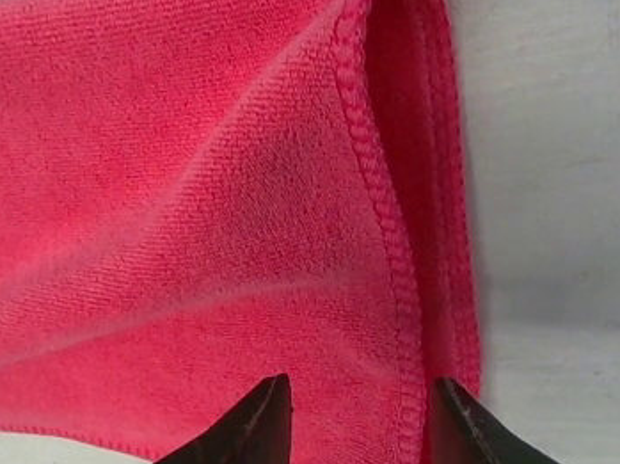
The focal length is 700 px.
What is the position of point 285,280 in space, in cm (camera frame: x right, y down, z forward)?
(-0.6, 1.2, 16.6)

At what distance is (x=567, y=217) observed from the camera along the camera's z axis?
0.145m

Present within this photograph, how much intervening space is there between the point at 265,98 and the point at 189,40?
27 millimetres

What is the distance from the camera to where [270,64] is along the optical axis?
14.0cm

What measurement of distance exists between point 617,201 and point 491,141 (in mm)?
28

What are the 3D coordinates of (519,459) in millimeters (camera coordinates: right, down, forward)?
(30, 32, 95)

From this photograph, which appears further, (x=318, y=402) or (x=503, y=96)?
(x=318, y=402)

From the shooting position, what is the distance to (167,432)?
0.716ft

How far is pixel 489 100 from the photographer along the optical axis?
14.1cm

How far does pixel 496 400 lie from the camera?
17.1 centimetres

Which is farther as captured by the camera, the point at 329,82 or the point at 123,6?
the point at 123,6

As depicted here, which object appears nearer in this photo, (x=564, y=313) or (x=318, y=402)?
(x=564, y=313)

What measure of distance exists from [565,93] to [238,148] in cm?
6.6

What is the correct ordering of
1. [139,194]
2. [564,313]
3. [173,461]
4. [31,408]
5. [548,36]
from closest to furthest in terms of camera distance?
[173,461], [548,36], [564,313], [139,194], [31,408]

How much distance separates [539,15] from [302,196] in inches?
2.29

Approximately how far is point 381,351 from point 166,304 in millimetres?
58

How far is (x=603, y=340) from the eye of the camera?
0.502ft

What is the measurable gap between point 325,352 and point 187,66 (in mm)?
75

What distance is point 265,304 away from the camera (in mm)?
176

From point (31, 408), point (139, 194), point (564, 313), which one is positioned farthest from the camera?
point (31, 408)

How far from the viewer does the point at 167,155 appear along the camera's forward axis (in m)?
0.173

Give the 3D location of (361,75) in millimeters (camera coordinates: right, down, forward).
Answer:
(10, -28, 130)

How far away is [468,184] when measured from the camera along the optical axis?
15.0 centimetres
